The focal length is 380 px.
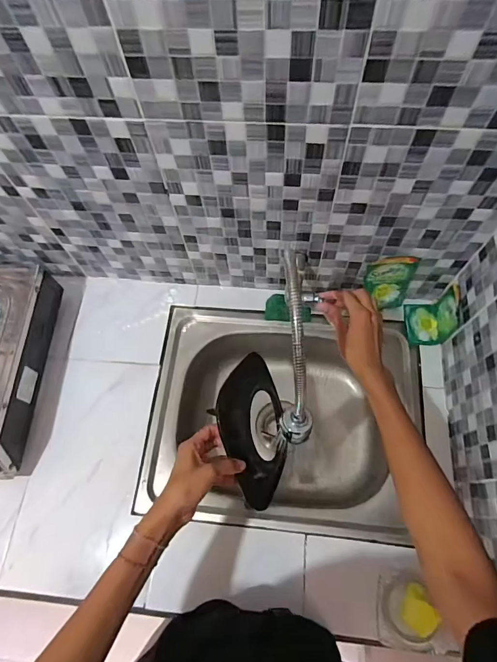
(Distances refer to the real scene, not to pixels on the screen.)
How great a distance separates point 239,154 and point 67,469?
605 mm

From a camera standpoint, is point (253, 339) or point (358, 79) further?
point (253, 339)

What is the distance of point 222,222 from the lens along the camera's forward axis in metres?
0.625

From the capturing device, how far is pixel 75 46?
39.3 cm

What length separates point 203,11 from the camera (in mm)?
353

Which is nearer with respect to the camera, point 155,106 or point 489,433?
point 155,106

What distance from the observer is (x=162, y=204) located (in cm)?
59.8

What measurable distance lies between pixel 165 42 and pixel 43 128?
0.703 ft

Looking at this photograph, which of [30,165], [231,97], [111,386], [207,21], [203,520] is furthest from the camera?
[111,386]

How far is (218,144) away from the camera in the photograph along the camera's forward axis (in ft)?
1.604

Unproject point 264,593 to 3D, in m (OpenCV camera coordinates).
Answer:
(0.025, 0.412, 0.600)

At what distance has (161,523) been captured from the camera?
0.439 meters

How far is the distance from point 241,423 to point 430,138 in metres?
0.442

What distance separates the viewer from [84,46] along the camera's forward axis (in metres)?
0.394

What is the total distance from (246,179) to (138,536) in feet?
1.542

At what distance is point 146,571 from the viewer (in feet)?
1.396

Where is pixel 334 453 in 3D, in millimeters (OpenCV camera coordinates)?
(180, 257, 802)

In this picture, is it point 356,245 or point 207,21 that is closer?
point 207,21

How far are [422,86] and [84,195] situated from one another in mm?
484

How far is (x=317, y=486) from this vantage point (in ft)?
2.560

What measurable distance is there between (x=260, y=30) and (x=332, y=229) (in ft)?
1.019

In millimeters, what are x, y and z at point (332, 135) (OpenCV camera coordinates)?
(101, -235, 459)

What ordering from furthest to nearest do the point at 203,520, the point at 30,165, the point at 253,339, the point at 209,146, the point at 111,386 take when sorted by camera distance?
the point at 253,339 > the point at 111,386 > the point at 203,520 > the point at 30,165 > the point at 209,146
